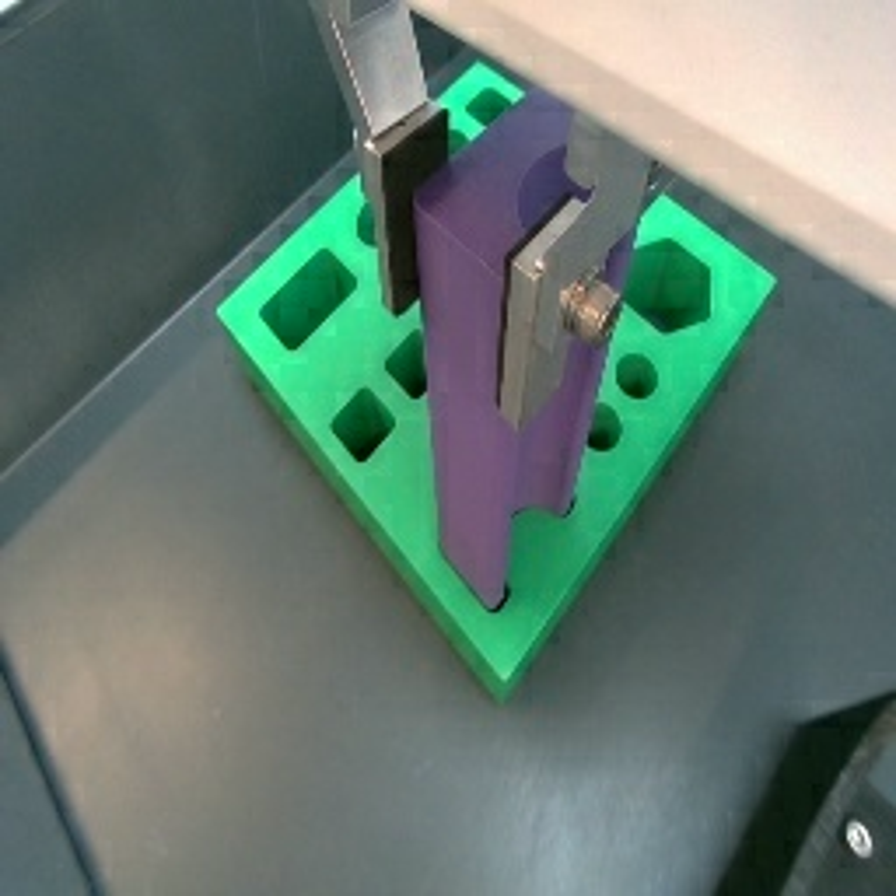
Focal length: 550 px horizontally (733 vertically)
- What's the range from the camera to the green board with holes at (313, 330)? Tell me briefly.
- 35.5 centimetres, roughly.
